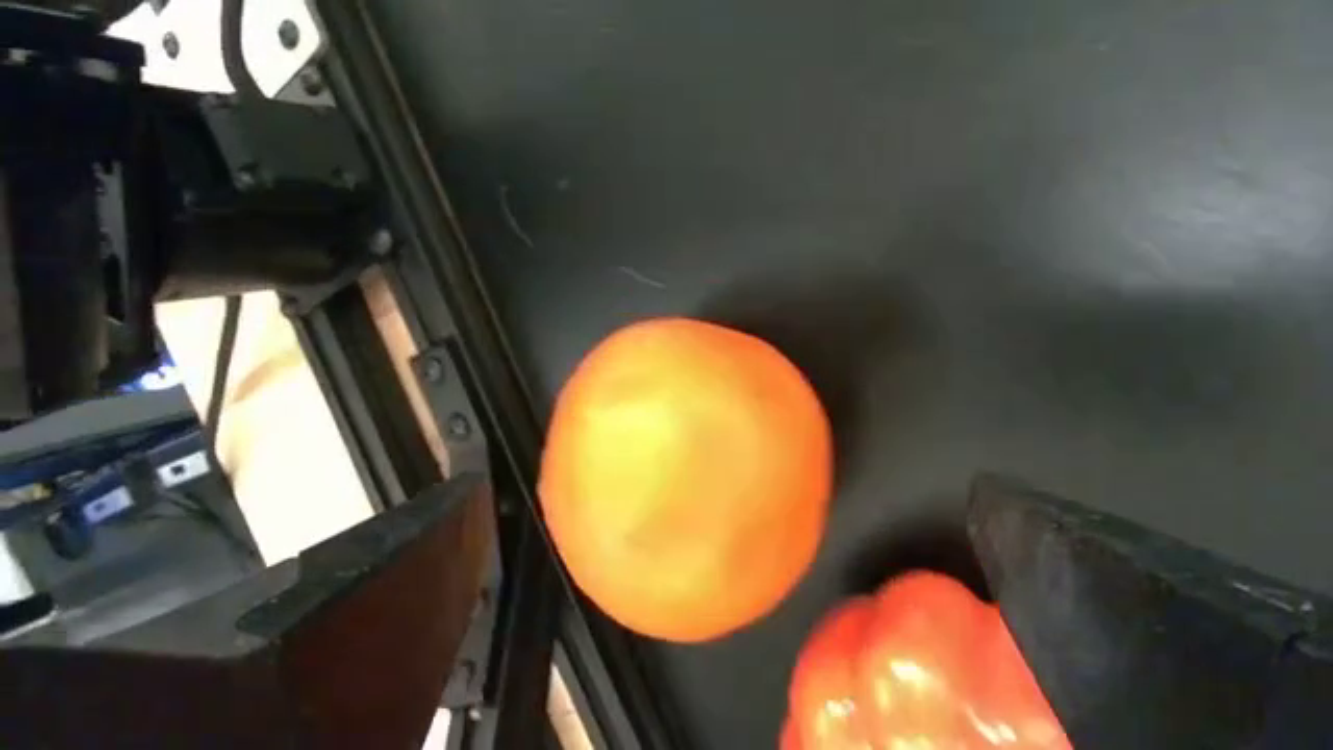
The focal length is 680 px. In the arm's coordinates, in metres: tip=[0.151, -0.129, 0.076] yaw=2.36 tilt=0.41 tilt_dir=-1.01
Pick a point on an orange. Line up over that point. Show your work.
Orange: at (688, 501)
Spot straight below the gripper: (791, 427)
Error right in the picture ≈ -0.017 m
Error up in the picture ≈ -0.013 m
Picture right, in the arm's axes = (cos(yaw), sin(yaw)) = (cos(2.36), sin(2.36)) = (-0.710, 0.704)
Picture up, in the arm's axes = (-sin(yaw), cos(yaw)) = (-0.704, -0.710)
Move = error right * picture right + error up * picture up = -0.017 * (-0.710, 0.704) + (-0.013) * (-0.704, -0.710) = (0.021, -0.003) m
Target = tip + move = (0.151, -0.129) + (0.021, -0.003) = (0.172, -0.132) m
Length of the move = sqrt(0.021^2 + (-0.003)^2) = 0.021 m
Already lined up (within 0.02 m)? 0.021 >= 0.02, so no
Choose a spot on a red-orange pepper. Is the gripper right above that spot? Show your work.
Red-orange pepper: at (904, 667)
Spot straight below the gripper: (791, 427)
Error right in the picture ≈ 0.027 m
Error up in the picture ≈ -0.047 m
Picture right, in the arm's axes = (cos(yaw), sin(yaw)) = (cos(2.36), sin(2.36)) = (-0.710, 0.704)
Picture up, in the arm's axes = (-sin(yaw), cos(yaw)) = (-0.704, -0.710)
Move = error right * picture right + error up * picture up = 0.027 * (-0.710, 0.704) + (-0.047) * (-0.704, -0.710) = (0.014, 0.052) m
Target = tip + move = (0.151, -0.129) + (0.014, 0.052) = (0.165, -0.077) m
Length of the move = sqrt(0.014^2 + 0.052^2) = 0.054 m
Lined up (within 0.02 m)? 0.054 >= 0.02, so no
